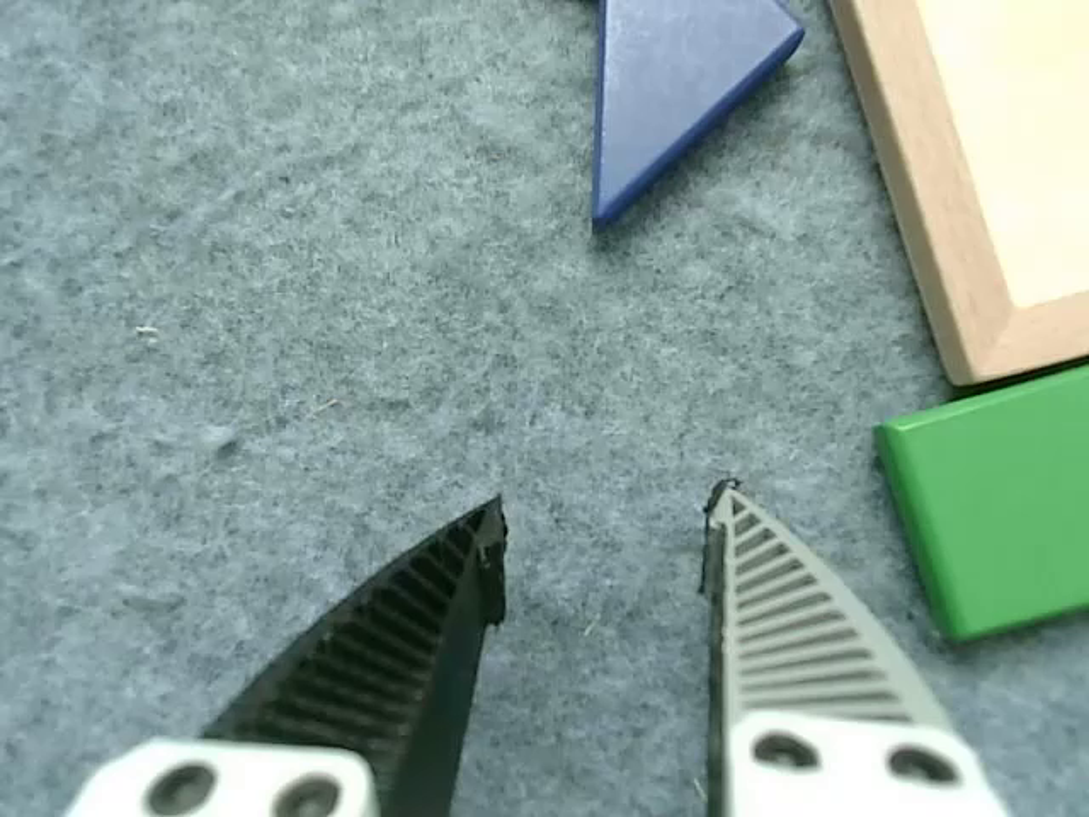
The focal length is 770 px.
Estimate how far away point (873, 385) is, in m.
0.129
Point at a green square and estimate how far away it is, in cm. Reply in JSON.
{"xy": [989, 468], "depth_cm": 11.7}
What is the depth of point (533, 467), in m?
0.132
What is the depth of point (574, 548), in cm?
12.9
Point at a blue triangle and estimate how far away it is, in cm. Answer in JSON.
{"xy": [683, 60], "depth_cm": 12.7}
